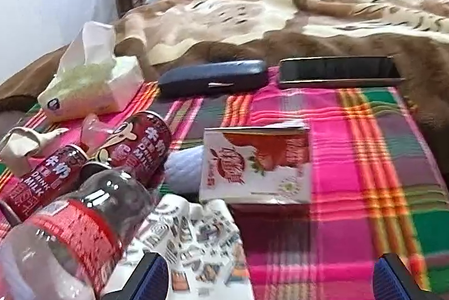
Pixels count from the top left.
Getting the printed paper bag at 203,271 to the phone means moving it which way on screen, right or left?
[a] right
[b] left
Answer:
[a] right
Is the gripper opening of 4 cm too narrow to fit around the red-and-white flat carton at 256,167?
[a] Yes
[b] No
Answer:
[a] Yes
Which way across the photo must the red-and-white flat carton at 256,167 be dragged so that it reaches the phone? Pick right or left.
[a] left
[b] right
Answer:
[b] right
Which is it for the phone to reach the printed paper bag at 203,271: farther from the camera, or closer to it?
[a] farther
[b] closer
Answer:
[b] closer
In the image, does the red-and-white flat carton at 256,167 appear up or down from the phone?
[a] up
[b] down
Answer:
[b] down
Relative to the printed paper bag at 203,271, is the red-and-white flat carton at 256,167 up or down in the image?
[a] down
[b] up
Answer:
[b] up
